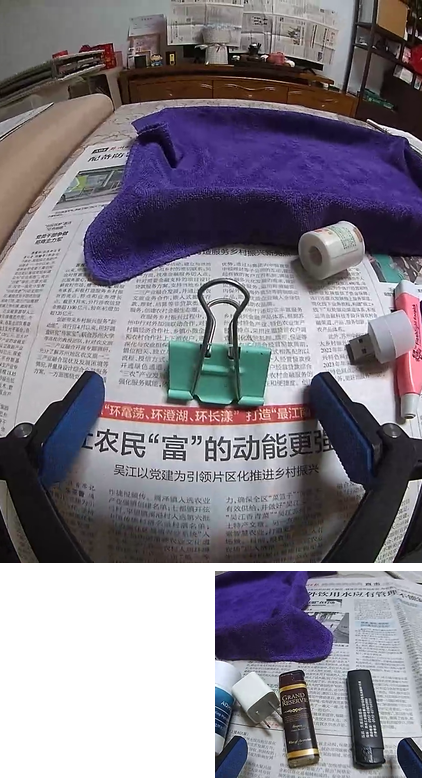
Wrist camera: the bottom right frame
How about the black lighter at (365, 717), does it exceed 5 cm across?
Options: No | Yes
No
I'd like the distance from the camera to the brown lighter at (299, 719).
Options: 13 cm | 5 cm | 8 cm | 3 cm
13 cm
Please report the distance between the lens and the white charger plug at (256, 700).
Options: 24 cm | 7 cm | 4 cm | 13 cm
13 cm
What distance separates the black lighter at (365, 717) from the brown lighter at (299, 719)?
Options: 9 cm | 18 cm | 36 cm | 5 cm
5 cm
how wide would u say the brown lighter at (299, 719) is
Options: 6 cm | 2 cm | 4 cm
2 cm
